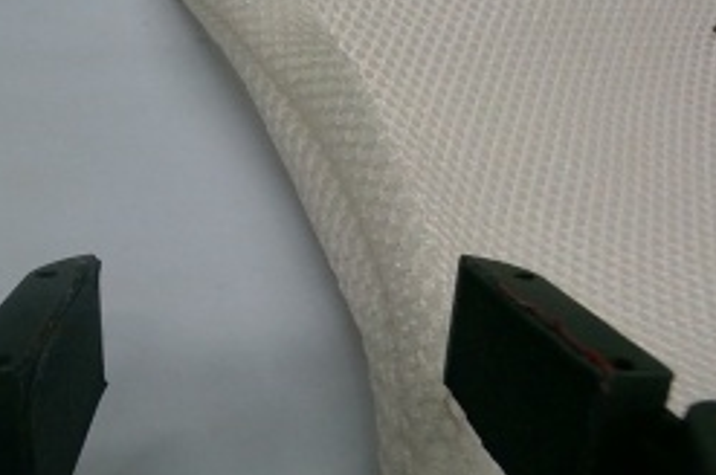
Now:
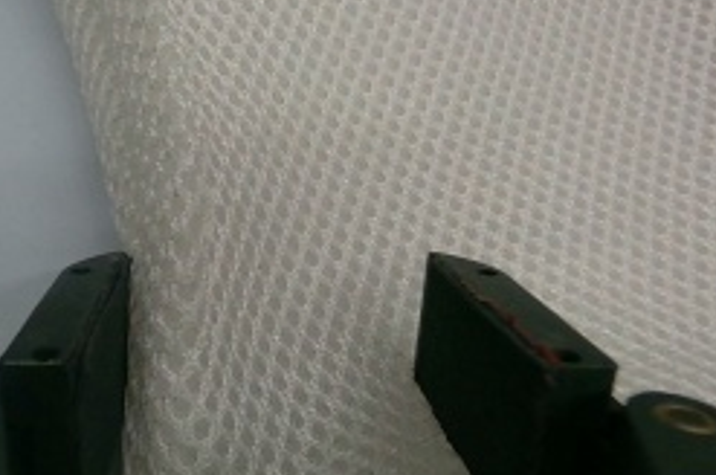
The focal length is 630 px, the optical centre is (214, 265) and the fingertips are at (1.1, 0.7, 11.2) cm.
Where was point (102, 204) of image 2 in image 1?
[332, 284]
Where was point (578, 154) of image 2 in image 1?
[678, 246]
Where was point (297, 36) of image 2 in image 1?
[466, 156]
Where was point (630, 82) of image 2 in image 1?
[712, 197]
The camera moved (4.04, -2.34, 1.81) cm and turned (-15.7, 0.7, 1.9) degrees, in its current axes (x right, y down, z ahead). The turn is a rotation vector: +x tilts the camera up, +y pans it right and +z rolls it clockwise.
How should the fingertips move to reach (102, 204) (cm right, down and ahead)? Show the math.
Same point in image 1: (332, 284)
Lens distortion: small
Corrected for the turn = (332, 284) rotated by (15.7, -0.7, -1.9) degrees = (325, 104)
Disparity in x = 325 - 102 = 223 px
Pixels from centre = 325 - 214 = 111 px
Depth = (focal length × move right - pixels from centre × move ahead) / disparity = (630 × 4.04 - 111 × 1.81) / 223 = (2545.2 - 200.91) / 223 = 2344.29 / 223 = 10.5 cm
Right of the camera = (x - centre x) × depth / focal length = (102 - 214) × 10.5 / 630 = -1.9 cm
Down from the camera = (y - centre y) × depth / focal length = (204 - 265) × 10.5 / 630 = -1.0 cm
From the fingertips = (right, down, depth) - fingertips = (-1.9, -1.0, 10.5) - (1.1, 0.7, 11.2) = (-3.0, -1.7, -0.7) cm
Between the fingers? no
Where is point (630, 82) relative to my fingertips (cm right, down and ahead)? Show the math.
Same point in image 1: (712, 197)
Lens distortion: small
Corrected for the turn = (712, 197) rotated by (15.7, -0.7, -1.9) degrees = (730, -4)
Disparity in x = 730 - 630 = 100 px
Pixels from centre = 730 - 214 = 516 px
Depth = (focal length × move right - pixels from centre × move ahead) / disparity = (630 × 4.04 - 516 × 1.81) / 100 = (2545.2 - 933.96) / 100 = 1611.24 / 100 = 16.1 cm
Right of the camera = (x - centre x) × depth / focal length = (630 - 214) × 16.1 / 630 = 10.6 cm
Down from the camera = (y - centre y) × depth / focal length = (82 - 265) × 16.1 / 630 = -4.7 cm
From the fingertips = (right, down, depth) - fingertips = (10.6, -4.7, 16.1) - (1.1, 0.7, 11.2) = (9.5, -5.4, 4.9) cm
Between the fingers? no
